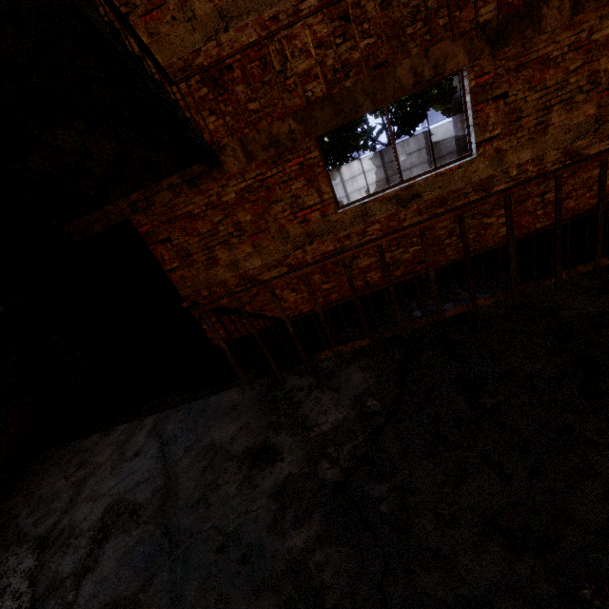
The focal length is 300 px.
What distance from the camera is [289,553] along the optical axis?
136cm

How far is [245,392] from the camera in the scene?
2447 mm

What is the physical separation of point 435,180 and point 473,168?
2.26 ft

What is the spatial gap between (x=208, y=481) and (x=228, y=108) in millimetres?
5351

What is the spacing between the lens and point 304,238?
6035 millimetres

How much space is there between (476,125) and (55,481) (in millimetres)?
7192

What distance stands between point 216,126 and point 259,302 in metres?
3.36

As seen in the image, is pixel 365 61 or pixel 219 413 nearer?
pixel 219 413

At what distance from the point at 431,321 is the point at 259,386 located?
3697 millimetres

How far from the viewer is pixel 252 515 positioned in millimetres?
1573

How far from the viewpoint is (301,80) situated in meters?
4.84

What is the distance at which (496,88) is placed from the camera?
496cm

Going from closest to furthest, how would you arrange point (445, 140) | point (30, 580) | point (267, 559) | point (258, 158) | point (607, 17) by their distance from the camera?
point (267, 559), point (30, 580), point (258, 158), point (607, 17), point (445, 140)

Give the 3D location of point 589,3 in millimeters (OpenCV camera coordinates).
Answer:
(3080, -3255, 3291)

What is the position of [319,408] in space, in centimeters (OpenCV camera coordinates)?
(10, 69, 201)

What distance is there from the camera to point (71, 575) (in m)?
1.68

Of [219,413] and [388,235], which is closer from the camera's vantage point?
[388,235]

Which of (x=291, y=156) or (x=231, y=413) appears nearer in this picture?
(x=231, y=413)

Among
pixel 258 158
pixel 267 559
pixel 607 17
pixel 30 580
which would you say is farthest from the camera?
pixel 607 17

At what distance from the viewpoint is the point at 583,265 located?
474cm

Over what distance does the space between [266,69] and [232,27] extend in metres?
0.70

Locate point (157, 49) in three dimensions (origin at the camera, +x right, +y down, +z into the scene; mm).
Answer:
(-2227, -3856, 4613)

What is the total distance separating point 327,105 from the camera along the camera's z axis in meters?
3.66
